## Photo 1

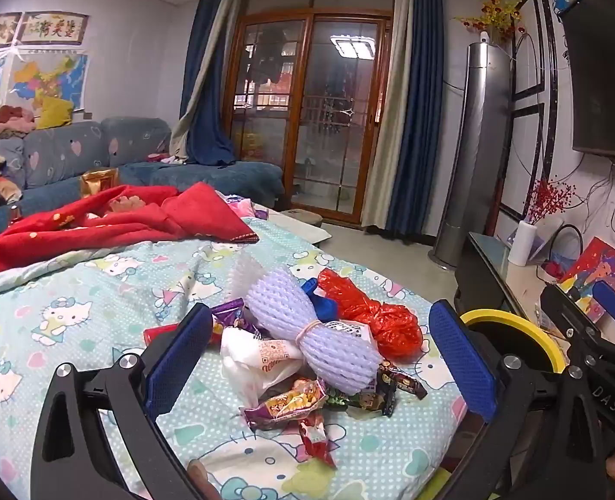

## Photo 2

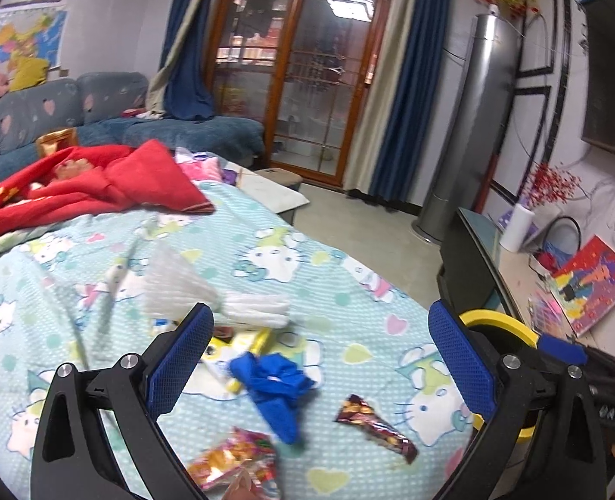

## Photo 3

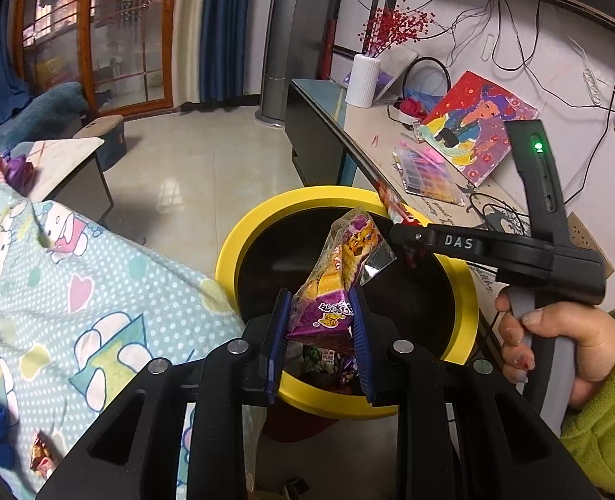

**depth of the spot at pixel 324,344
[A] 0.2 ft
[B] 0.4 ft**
B

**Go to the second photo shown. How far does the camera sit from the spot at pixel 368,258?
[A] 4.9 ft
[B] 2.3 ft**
A

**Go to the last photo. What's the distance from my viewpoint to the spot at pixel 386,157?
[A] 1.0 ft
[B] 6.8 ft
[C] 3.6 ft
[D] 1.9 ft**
D

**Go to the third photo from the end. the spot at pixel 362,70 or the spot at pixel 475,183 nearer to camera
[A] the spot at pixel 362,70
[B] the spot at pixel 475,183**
B

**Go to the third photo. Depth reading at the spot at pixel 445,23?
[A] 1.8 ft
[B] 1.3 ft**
A

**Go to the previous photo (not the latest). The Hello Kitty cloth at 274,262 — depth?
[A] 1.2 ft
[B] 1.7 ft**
A

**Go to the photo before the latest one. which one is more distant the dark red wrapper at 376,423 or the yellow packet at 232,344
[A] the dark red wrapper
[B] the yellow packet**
B

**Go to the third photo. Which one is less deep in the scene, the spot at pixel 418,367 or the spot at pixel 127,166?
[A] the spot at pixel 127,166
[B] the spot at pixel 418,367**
B

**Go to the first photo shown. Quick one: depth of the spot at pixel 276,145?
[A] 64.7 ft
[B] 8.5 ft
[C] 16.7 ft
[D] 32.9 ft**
B

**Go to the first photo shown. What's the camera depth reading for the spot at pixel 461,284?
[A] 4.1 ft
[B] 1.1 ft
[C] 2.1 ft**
A

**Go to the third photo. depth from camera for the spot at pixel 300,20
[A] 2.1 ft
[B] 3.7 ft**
B

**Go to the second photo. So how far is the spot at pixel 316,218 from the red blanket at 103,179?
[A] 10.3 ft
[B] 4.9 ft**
B

